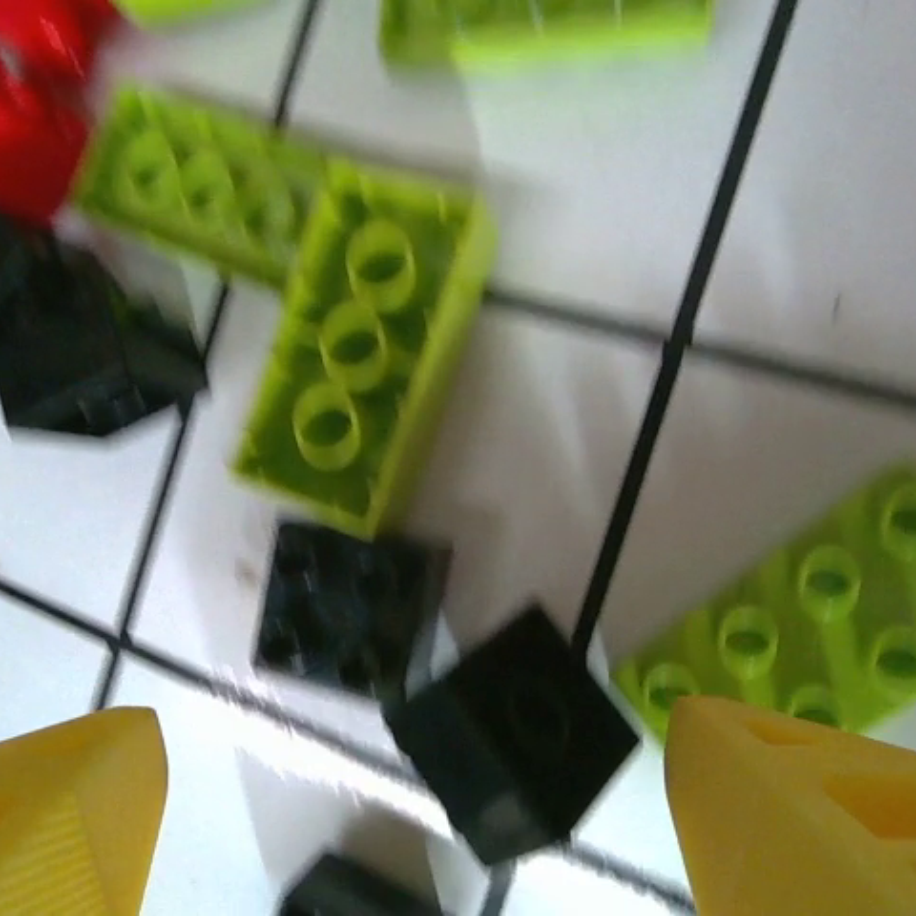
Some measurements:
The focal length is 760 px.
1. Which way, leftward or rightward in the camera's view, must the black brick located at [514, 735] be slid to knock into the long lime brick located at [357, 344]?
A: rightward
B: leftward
B: leftward
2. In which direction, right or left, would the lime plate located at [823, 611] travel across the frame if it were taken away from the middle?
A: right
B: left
A: right
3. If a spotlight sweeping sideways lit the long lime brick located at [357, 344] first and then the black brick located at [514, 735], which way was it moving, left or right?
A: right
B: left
A: right
